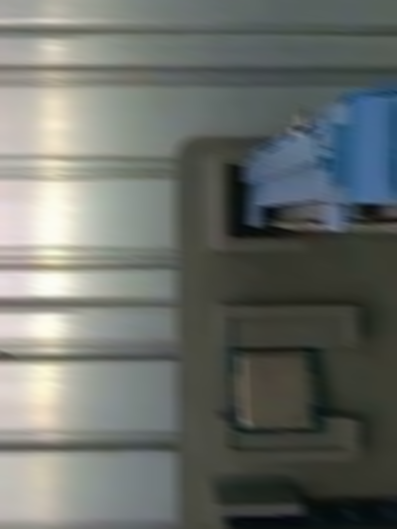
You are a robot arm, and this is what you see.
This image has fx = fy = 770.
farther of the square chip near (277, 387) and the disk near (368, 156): square chip
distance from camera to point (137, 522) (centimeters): 34.7
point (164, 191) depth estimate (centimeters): 33.4
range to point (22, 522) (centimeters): 34.2
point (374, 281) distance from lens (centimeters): 33.5
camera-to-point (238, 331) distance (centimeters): 32.6
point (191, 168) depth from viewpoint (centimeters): 32.8
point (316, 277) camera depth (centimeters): 33.3
